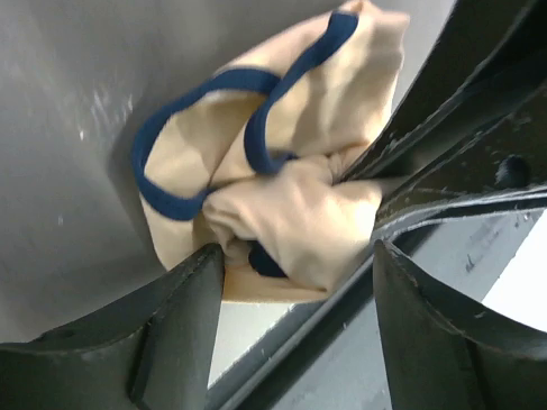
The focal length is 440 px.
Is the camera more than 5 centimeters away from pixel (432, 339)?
yes
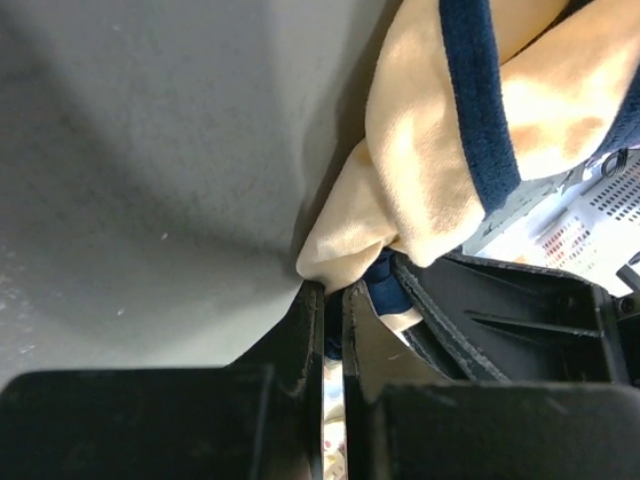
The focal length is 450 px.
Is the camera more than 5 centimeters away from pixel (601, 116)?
yes
